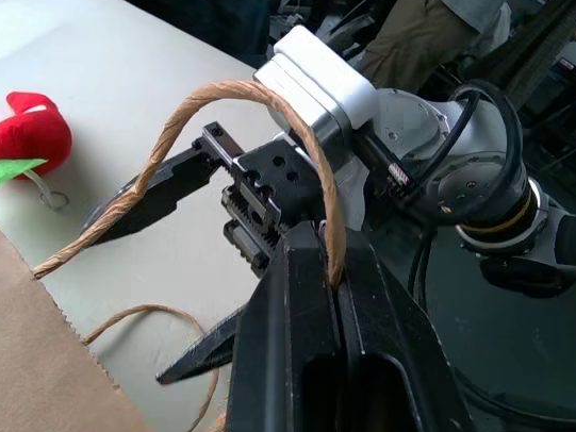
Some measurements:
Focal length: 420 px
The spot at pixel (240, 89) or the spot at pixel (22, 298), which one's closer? The spot at pixel (240, 89) sits closer.
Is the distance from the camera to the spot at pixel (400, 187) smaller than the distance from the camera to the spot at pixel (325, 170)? Nope
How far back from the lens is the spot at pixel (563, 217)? Somewhere near 286 millimetres.
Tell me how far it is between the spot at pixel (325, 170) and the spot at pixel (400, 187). Looks like 62 millimetres.
